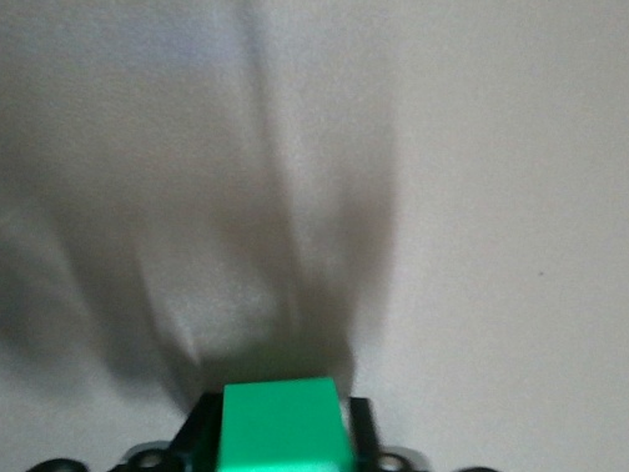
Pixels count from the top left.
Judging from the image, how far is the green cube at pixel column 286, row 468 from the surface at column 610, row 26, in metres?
0.152 m.
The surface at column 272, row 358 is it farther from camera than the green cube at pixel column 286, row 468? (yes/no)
Yes.
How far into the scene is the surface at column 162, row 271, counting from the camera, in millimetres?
143 mm.
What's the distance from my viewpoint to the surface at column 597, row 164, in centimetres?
15.8 cm.
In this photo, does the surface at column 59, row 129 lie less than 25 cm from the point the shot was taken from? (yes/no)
Yes.
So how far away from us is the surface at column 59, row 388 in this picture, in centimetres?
14.9 cm.
